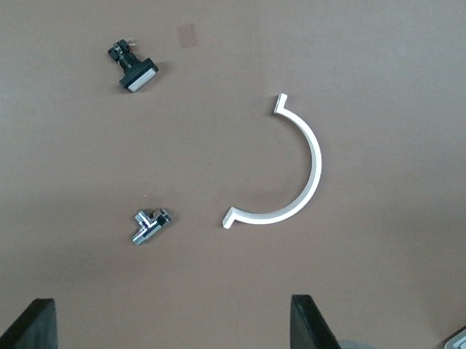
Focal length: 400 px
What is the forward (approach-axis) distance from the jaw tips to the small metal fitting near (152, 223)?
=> I'd say 14.7in.
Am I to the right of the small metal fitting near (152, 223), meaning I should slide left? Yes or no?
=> yes
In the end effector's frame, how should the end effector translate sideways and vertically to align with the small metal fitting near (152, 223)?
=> The gripper should go 2.2in left and 2.5in down.
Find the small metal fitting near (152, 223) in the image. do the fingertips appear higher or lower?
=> In the image, the fingertips appear lower than the small metal fitting near (152, 223).
